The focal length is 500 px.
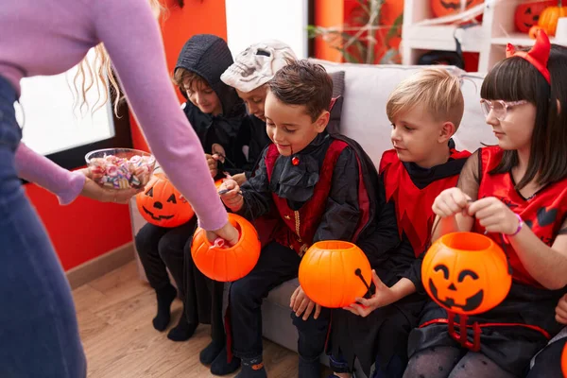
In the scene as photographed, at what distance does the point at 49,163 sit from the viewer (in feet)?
3.92

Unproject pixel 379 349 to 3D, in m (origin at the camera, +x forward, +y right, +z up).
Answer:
(1.57, 0.30, -0.50)

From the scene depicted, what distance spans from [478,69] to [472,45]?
20 centimetres

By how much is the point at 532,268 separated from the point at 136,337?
1.72m

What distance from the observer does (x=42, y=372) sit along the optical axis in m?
0.90

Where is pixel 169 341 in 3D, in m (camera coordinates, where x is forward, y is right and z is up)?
(2.26, -0.51, -0.69)

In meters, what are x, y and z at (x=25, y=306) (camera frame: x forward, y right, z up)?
(0.86, -0.44, -0.20)

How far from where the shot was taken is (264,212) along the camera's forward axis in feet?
6.32

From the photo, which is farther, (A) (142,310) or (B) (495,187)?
(A) (142,310)

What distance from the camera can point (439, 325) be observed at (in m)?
1.44

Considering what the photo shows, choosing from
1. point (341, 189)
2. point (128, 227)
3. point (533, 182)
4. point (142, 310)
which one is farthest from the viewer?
point (128, 227)

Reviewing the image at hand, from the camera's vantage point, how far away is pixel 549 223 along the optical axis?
4.34 ft

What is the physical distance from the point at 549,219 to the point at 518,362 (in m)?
0.38

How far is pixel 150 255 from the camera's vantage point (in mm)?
2238

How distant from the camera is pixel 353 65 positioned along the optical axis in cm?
242

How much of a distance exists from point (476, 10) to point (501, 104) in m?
2.21

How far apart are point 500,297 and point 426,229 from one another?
0.46 metres

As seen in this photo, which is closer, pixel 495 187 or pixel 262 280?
pixel 495 187

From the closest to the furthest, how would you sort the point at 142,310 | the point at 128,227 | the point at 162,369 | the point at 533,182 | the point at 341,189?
1. the point at 533,182
2. the point at 341,189
3. the point at 162,369
4. the point at 142,310
5. the point at 128,227

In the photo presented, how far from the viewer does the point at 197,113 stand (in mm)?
2338

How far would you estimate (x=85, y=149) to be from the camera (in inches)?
105

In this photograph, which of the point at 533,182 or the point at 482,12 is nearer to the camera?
the point at 533,182

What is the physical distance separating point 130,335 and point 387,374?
1266mm
